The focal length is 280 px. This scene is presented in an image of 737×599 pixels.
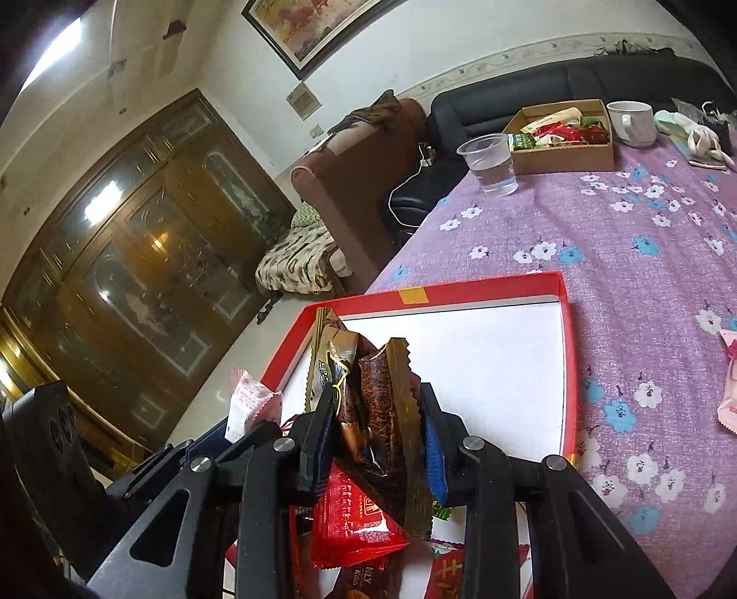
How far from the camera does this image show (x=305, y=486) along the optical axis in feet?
0.217

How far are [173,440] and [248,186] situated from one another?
2.833m

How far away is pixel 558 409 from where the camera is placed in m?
0.134

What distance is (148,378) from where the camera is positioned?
2.121m

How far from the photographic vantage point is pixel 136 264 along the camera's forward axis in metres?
1.970

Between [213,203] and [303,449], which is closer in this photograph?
[303,449]

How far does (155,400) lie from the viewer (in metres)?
2.162

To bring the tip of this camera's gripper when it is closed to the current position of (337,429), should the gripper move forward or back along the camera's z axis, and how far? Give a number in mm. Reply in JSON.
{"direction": "back", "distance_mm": 30}

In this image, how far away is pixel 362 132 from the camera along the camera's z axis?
115.5 centimetres

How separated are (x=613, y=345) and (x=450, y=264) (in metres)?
0.180

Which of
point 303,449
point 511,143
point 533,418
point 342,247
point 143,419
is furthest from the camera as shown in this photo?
point 143,419

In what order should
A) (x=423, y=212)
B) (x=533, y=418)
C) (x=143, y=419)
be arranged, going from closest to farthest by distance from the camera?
1. (x=533, y=418)
2. (x=423, y=212)
3. (x=143, y=419)

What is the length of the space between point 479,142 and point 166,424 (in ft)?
10.910

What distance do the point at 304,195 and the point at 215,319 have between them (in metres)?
2.022

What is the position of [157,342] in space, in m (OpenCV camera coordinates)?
(-2.165, 0.249, 2.193)

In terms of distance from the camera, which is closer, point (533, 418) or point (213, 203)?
point (533, 418)

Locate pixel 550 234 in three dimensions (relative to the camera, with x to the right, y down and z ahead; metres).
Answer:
(0.168, -0.080, 0.229)

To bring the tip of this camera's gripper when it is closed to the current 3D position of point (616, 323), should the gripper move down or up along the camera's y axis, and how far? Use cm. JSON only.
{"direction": "up", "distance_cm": 3.2}

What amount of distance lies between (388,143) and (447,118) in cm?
36.5

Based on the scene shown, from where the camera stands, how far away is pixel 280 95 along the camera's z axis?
1.824m

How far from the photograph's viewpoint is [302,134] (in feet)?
7.035

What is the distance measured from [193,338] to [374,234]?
2253 mm

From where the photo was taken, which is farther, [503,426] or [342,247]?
[342,247]

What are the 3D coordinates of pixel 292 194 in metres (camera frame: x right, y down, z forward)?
(-0.946, -1.394, 2.919)

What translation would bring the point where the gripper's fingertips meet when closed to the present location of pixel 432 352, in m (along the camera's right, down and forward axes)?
(0.042, -0.010, 0.085)

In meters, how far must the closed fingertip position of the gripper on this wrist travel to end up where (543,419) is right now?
0.098

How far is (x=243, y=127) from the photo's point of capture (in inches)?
94.20
